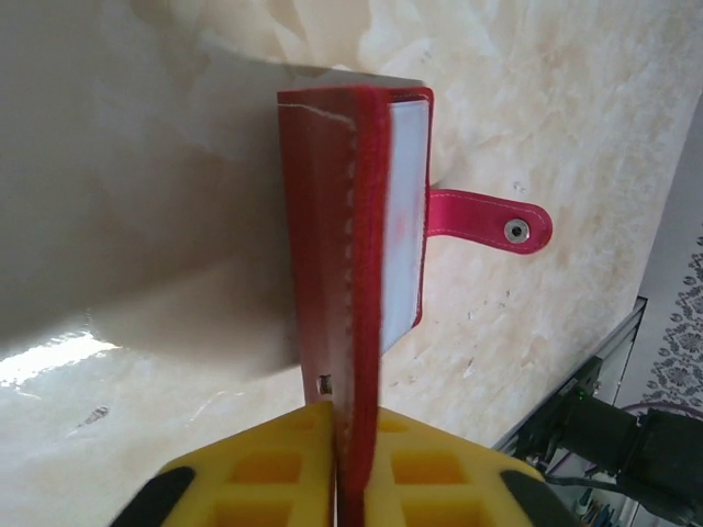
From the viewpoint of this shot, is the point seen at [401, 208] under 35 centimeters away?

Yes

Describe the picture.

A yellow gripper holds the edge of a red, stitched wallet-like case with an open snap strap, above a shiny cream marbled surface.

As seen in the photo, which lies farther from the camera: the spot at [216, 332] or the spot at [544, 139]?

The spot at [544, 139]

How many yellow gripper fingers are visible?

Two

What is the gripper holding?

A red wallet-like case

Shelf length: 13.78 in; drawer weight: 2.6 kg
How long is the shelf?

13.78 in

Camera distance of the spot at [579, 401]?

44.2 centimeters

Give me the range from the camera to the spot at [599, 123].

30.7 centimeters

